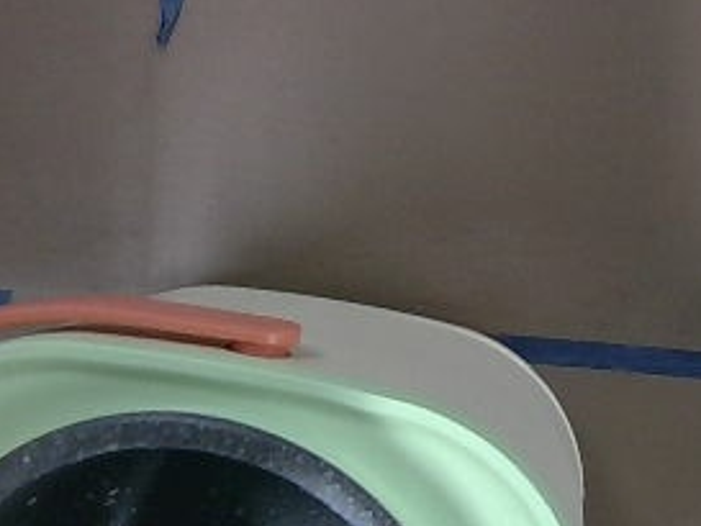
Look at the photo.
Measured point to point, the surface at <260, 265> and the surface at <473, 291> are 0.08 m apart.
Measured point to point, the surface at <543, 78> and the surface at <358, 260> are 0.10 m apart.
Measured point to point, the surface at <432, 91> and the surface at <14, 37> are 0.16 m apart.
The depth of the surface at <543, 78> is 0.42 m.
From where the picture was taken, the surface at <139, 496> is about 0.39 m away.
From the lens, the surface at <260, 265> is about 0.45 m away.
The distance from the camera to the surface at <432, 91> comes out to 0.43 m.
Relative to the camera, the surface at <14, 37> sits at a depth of 0.46 m.
